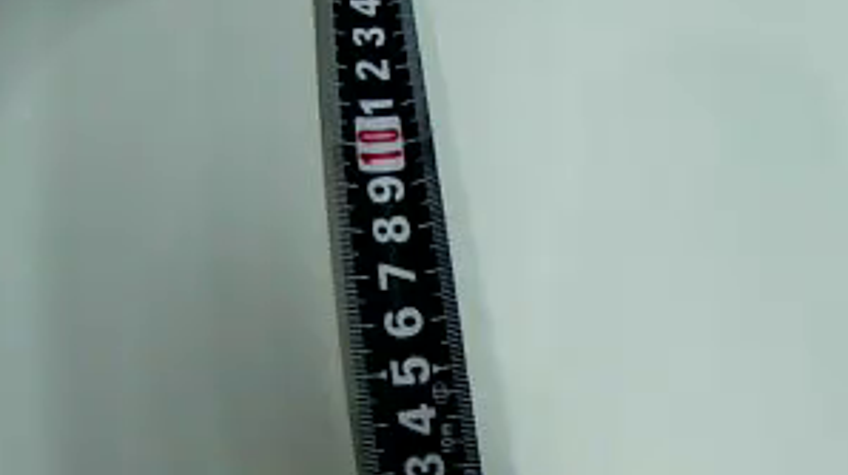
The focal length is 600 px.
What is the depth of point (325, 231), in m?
0.140
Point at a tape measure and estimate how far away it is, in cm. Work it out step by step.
Location: (394, 263)
Edges: (334, 223), (441, 210)
Apparent size = sqrt((441 - 334)^2 + (223 - 210)^2) = 108 px
True size ≈ 2.3 cm
Depth = focal length * true size / apparent size = 600 * 2.3 / 108 = 12.8 cm
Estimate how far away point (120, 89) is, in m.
0.150
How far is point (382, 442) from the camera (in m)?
0.114
